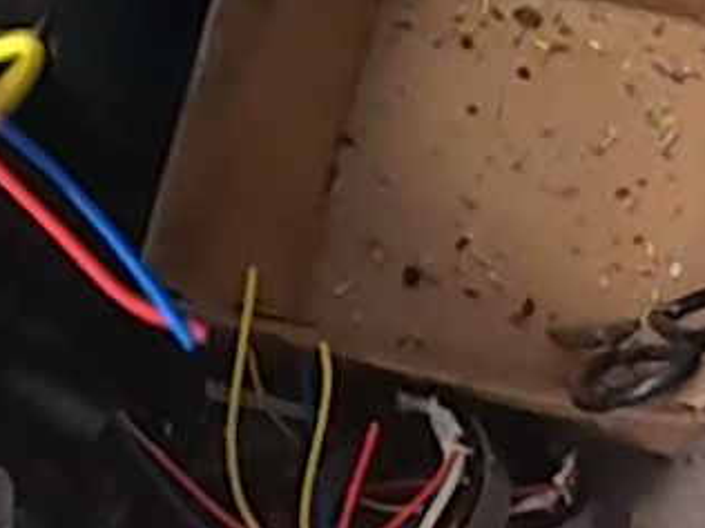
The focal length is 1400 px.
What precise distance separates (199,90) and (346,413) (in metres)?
0.179

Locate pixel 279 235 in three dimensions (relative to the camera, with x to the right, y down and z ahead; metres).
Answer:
(-0.040, -0.016, 0.794)

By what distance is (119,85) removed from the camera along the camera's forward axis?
0.646 meters

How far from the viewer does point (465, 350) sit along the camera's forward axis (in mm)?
800

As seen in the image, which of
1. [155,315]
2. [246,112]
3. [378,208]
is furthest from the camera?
[378,208]

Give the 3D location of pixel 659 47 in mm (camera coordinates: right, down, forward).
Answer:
(186, -132, 836)

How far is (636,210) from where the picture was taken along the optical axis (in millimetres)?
813

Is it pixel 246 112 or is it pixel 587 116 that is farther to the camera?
pixel 587 116

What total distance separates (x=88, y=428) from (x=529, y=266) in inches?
10.40

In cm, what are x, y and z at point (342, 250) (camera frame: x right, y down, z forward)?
(-0.5, -0.8, 81.8)

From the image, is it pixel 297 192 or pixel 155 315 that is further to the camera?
pixel 297 192

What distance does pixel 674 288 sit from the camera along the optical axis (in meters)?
0.804

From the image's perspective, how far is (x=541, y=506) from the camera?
66.6 cm

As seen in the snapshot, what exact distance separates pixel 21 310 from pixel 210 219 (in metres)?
0.111

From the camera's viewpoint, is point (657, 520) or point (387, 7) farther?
point (387, 7)

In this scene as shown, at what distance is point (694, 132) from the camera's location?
823 mm

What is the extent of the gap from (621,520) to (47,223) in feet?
1.796

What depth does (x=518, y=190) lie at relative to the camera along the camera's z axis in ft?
2.694

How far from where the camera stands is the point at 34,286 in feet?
2.415

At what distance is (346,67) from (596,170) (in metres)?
0.162

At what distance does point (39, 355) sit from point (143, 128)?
0.510 feet

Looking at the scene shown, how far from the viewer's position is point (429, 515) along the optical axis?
0.611 m

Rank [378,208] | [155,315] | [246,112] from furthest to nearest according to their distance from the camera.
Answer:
[378,208] → [246,112] → [155,315]
